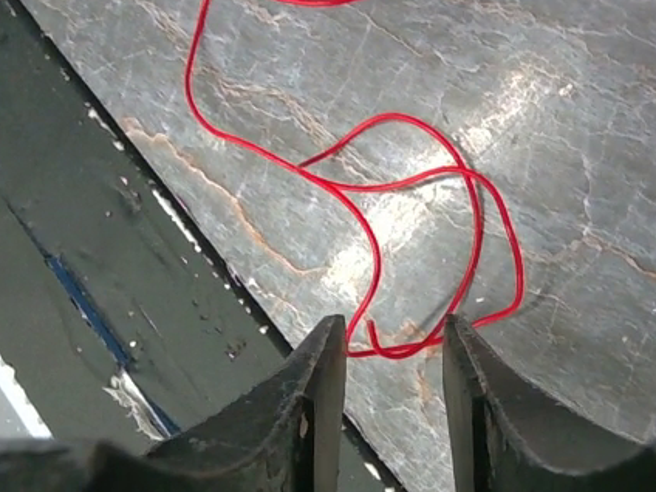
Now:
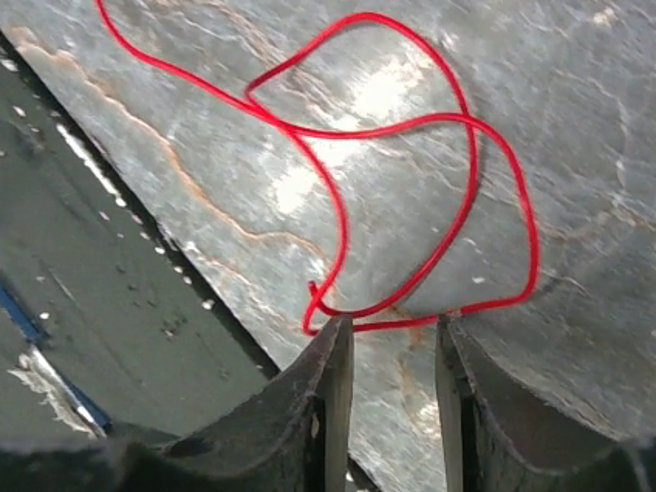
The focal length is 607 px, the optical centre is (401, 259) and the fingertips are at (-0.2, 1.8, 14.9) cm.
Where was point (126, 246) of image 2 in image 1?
[200, 284]
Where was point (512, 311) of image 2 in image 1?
[508, 325]
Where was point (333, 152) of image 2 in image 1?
[363, 202]
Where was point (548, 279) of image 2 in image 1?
[534, 296]
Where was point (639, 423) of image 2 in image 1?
[617, 417]
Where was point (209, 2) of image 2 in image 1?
[271, 93]
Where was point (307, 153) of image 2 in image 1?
[342, 204]
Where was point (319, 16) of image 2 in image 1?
[352, 99]
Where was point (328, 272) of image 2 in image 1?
[360, 299]
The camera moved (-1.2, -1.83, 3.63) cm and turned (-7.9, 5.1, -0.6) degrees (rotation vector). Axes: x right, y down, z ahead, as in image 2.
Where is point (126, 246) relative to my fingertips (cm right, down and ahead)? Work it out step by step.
Same point in image 1: (200, 284)
Lens distortion: small
Without the rotation = (200, 284) rotated by (7.9, -5.1, 0.6) degrees = (137, 197)
Shift in y = 197 - 246 = -49 px
Pixels from centre = 197 - 259 = -62 px
Depth = (focal length × move down - pixels from centre × move ahead) / shift = (607 × (-1.83) - (-62) × 3.63) / (-49) = (-1110.81 - (-225.06)) / (-49) = -885.75 / (-49) = 18.1 cm
Right of the camera = (x - centre x) × depth / focal length = (126 - 401) × 18.1 / 607 = -8.2 cm
Down from the camera = (y - centre y) × depth / focal length = (246 - 259) × 18.1 / 607 = -0.4 cm
From the fingertips = (right, down, depth) - fingertips = (-8.2, -0.4, 18.1) - (-0.2, 1.8, 14.9) = (-8.0, -2.2, 3.2) cm
Between the fingers? no
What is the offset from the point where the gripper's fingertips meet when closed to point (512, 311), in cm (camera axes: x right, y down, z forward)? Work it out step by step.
Same point in image 1: (508, 325)
Lens distortion: small
Without the rotation = (508, 325) rotated by (7.9, -5.1, 0.6) degrees = (452, 242)
Shift in y = 242 - 311 = -69 px
Pixels from centre = 242 - 259 = -17 px
Depth = (focal length × move down - pixels from centre × move ahead) / shift = (607 × (-1.83) - (-17) × 3.63) / (-69) = (-1110.81 - (-61.71)) / (-69) = -1049.1 / (-69) = 15.2 cm
Right of the camera = (x - centre x) × depth / focal length = (512 - 401) × 15.2 / 607 = 2.8 cm
Down from the camera = (y - centre y) × depth / focal length = (311 - 259) × 15.2 / 607 = 1.3 cm
From the fingertips = (right, down, depth) - fingertips = (2.8, 1.3, 15.2) - (-0.2, 1.8, 14.9) = (3.0, -0.5, 0.3) cm
Between the fingers? maybe
